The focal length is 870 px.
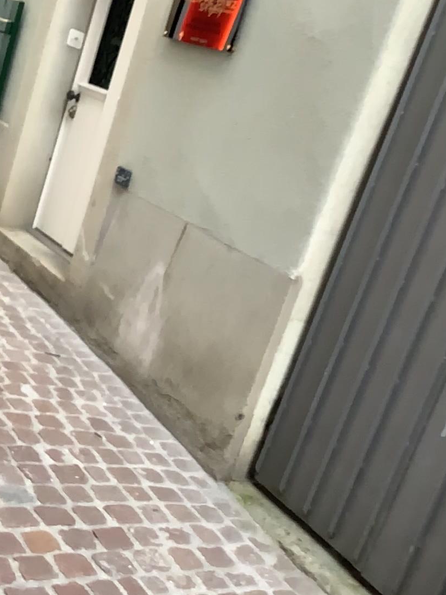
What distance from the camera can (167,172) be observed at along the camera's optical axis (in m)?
3.58

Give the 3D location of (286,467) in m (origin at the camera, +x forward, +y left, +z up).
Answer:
(2.95, -0.21, -0.58)

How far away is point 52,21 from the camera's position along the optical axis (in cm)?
471

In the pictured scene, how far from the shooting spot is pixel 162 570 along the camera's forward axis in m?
2.38

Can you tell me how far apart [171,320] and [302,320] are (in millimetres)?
650

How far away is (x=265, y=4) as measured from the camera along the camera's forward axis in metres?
3.25

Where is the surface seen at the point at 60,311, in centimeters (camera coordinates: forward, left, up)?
(416, 77, -7)

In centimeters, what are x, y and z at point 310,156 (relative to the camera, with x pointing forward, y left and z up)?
(292, -29, 47)

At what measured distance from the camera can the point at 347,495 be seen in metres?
2.72

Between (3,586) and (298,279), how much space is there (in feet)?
4.53

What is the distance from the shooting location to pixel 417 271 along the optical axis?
268 cm

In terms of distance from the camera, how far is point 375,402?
8.87 feet

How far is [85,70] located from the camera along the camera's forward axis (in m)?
4.73

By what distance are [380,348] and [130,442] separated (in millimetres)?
976

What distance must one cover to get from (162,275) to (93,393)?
1.79ft

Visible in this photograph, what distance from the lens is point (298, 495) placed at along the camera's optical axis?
289 cm
